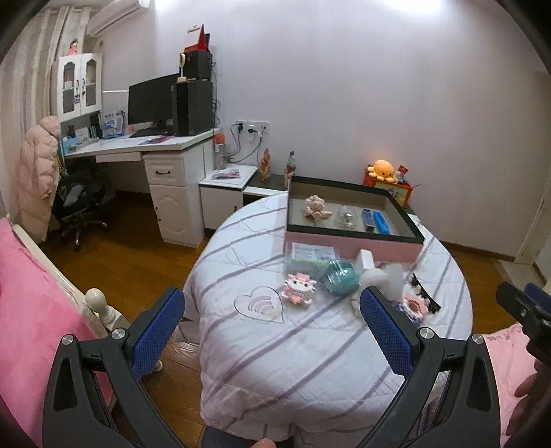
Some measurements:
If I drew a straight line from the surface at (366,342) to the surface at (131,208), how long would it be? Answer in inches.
87.7in
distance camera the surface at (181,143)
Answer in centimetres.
102.6cm
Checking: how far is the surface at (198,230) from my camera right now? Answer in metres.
1.415m
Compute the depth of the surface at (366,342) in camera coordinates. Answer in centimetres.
23.0cm
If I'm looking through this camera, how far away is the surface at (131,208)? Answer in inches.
71.4in
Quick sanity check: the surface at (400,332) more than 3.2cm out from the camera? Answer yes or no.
yes
